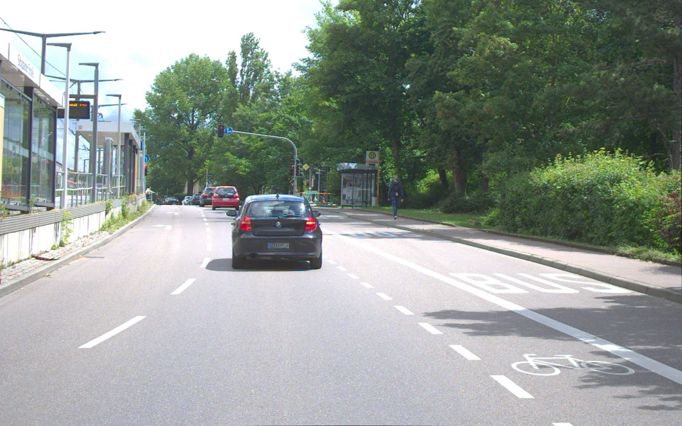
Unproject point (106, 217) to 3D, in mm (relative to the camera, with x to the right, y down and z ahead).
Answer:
(-6799, 243, 35535)

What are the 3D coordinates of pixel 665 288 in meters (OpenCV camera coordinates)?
(4.90, 1.19, 18.27)

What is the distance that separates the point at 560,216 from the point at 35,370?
24.2 meters

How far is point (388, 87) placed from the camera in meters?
67.6

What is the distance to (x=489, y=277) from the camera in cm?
2158

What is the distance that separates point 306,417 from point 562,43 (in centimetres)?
3302

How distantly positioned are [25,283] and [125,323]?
4601 millimetres

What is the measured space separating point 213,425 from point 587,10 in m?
34.1

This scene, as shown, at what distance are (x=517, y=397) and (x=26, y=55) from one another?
1400 centimetres

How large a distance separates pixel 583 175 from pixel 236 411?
77.3 feet

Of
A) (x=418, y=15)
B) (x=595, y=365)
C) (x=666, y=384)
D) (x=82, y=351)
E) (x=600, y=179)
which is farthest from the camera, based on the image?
(x=418, y=15)

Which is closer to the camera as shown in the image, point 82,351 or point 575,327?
point 82,351

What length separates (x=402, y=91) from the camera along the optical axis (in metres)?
69.8

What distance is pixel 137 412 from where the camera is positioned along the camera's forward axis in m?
8.44

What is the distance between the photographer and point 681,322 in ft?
47.5

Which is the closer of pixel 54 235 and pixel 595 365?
pixel 595 365

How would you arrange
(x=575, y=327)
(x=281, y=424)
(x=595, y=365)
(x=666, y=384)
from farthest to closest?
(x=575, y=327)
(x=595, y=365)
(x=666, y=384)
(x=281, y=424)

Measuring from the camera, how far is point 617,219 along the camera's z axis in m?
28.3

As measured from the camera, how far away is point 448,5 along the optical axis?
57.8 meters

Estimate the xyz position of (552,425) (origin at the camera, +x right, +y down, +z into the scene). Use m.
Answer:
(1.41, 1.42, 8.02)

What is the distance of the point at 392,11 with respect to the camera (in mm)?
68714

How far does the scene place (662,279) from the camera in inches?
782
